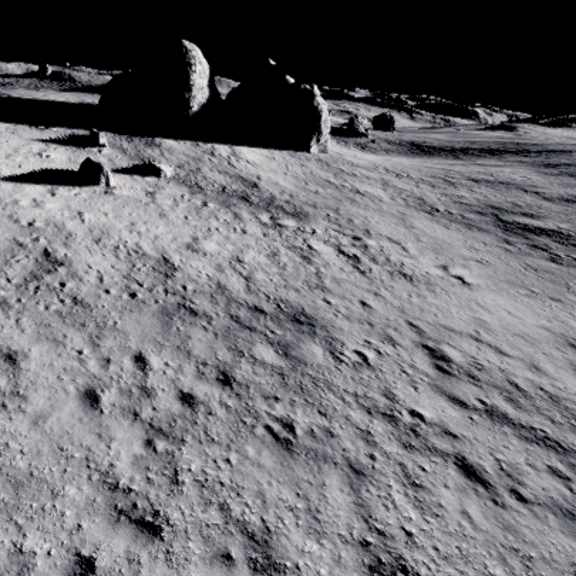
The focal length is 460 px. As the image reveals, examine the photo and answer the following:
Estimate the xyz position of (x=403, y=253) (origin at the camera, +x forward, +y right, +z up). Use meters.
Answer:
(22.37, 5.73, 1.69)

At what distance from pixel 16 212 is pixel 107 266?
210 inches

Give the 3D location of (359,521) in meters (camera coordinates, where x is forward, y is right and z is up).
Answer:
(7.86, 1.26, -4.10)

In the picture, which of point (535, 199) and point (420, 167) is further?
point (420, 167)

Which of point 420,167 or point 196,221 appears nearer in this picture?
point 196,221

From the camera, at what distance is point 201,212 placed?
912 inches

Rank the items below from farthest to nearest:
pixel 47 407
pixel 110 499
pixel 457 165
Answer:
1. pixel 457 165
2. pixel 47 407
3. pixel 110 499

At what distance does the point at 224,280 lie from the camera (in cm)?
1641

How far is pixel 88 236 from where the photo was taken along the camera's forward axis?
688 inches

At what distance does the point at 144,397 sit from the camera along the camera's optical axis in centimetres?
1008

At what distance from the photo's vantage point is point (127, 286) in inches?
577

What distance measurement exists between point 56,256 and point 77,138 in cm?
1677

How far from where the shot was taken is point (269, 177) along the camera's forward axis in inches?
1279

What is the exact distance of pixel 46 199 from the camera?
19.8 meters

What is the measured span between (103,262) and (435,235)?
706 inches

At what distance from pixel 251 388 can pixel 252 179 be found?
22.4m

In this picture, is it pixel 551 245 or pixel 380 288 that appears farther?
pixel 551 245

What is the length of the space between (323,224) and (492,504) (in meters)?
18.4

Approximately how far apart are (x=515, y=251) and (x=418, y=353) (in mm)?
14329

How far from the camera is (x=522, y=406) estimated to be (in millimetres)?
11627

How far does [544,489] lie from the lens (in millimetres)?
9001

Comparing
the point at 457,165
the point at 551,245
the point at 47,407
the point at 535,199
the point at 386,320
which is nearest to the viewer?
the point at 47,407

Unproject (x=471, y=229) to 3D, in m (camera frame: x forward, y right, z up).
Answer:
(27.58, 11.29, 3.58)
